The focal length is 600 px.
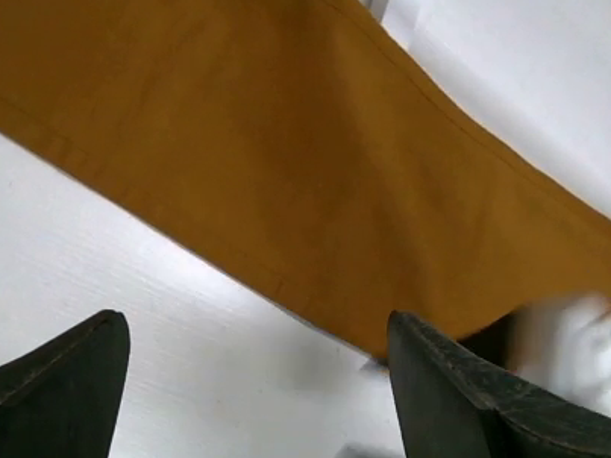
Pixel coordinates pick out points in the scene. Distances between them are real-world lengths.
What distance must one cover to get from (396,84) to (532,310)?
0.19 m

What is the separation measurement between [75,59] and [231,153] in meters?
0.10

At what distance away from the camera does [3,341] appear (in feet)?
1.02

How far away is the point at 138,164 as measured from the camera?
34.9 cm

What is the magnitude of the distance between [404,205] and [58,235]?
234 mm

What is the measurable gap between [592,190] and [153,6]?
1.376 ft

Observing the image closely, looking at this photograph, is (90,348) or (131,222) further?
(131,222)

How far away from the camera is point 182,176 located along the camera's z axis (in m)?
0.36

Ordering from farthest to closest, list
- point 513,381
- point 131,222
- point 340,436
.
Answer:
point 340,436 > point 131,222 > point 513,381

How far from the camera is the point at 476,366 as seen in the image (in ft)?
0.34

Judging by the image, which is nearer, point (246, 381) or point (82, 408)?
point (82, 408)

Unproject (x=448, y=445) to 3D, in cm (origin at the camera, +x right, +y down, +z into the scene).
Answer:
(2.3, 3.5, 9.5)

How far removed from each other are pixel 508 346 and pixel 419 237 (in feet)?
0.48

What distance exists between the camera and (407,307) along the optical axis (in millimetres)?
435

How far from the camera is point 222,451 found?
374 millimetres

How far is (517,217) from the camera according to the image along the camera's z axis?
49.5cm

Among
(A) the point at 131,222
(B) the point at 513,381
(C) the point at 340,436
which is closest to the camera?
(B) the point at 513,381

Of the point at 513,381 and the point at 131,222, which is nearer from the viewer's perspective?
the point at 513,381

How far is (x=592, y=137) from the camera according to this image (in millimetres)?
558

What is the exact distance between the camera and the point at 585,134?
21.83 inches

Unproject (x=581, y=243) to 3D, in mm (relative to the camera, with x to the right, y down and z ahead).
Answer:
(245, 13, 537)

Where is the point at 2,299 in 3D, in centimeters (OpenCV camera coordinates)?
(-16.5, 3.8, 31.3)

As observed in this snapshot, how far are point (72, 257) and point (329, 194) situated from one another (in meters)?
0.17
